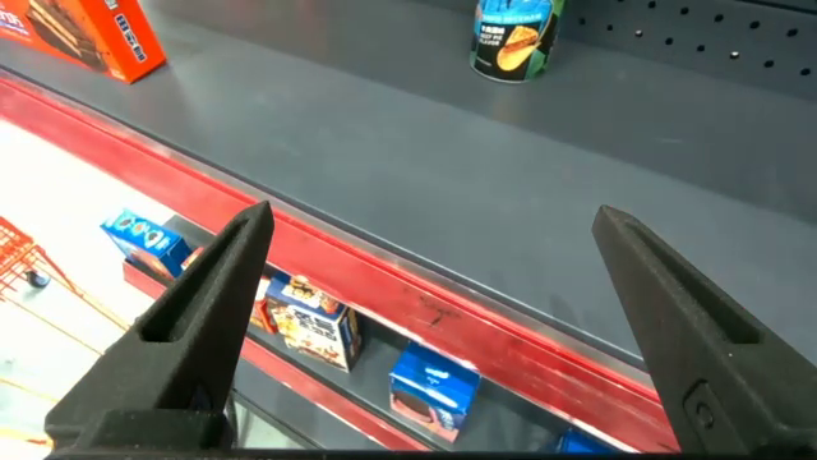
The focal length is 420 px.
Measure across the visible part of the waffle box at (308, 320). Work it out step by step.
Actual span: about 14.5 cm
Edges: (267, 294), (357, 352)
Span in the image = sqrt((357 - 267)^2 + (352 - 294)^2) = 107 px
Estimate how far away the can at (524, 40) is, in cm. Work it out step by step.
Actual span: about 6.8 cm
Edges: (472, 40), (554, 40)
Span in the image = 554 - 472 = 82 px
Depth = focal length * actual span / span in the image = 420 * 6.8 / 82 = 34.8 cm
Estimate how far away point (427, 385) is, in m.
0.45
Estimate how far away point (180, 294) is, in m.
0.09
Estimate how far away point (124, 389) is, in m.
0.07
